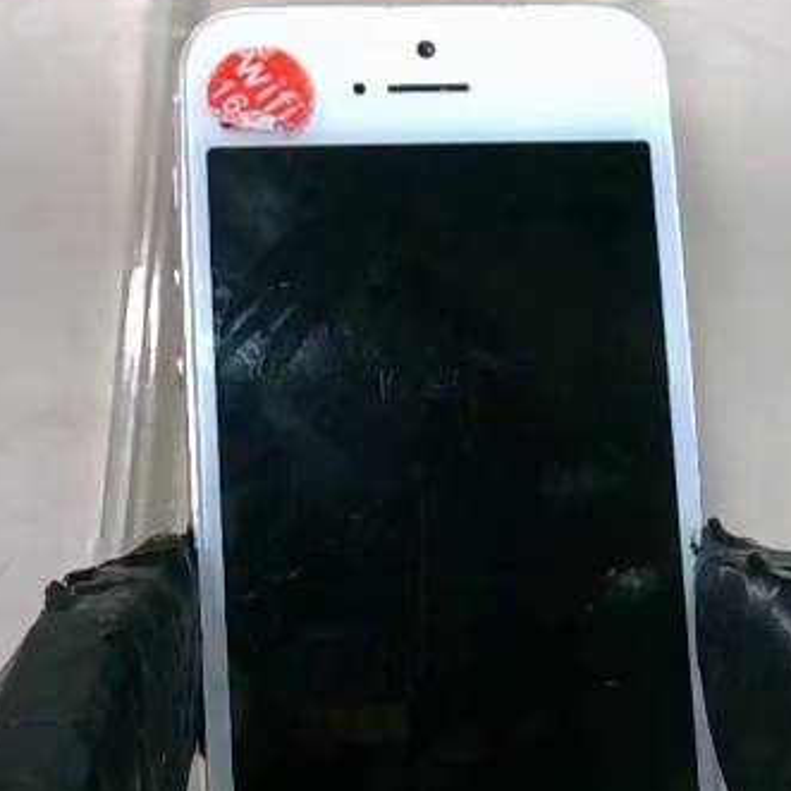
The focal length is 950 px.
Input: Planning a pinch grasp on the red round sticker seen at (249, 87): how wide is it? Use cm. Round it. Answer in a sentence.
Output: To grasp the red round sticker seen at (249, 87), the gripper must open about 1 cm.
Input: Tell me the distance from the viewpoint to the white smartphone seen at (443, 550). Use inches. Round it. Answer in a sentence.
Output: From the viewpoint of this photo, the white smartphone seen at (443, 550) is 4 in away.
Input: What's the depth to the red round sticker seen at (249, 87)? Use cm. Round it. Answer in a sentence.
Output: In this image, the depth of the red round sticker seen at (249, 87) is roughly 10 cm.
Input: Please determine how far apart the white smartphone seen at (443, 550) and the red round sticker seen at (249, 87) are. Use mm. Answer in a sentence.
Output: As the crow flies, the white smartphone seen at (443, 550) to the red round sticker seen at (249, 87) is 54 mm.
